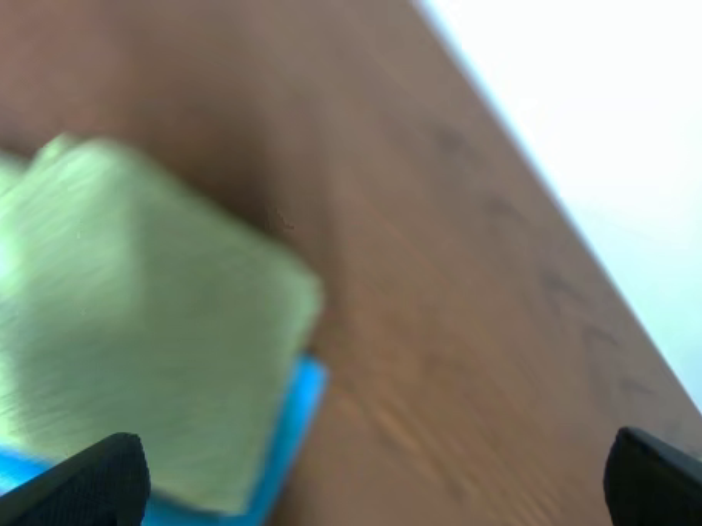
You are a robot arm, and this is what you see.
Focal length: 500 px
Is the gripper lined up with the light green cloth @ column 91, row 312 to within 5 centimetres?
no
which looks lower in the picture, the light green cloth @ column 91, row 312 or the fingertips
the fingertips
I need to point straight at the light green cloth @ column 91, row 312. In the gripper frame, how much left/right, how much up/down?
left 10.8 centimetres / down 2.7 centimetres
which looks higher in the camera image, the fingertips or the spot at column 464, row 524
the fingertips
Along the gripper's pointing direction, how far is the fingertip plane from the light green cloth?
9.9 centimetres
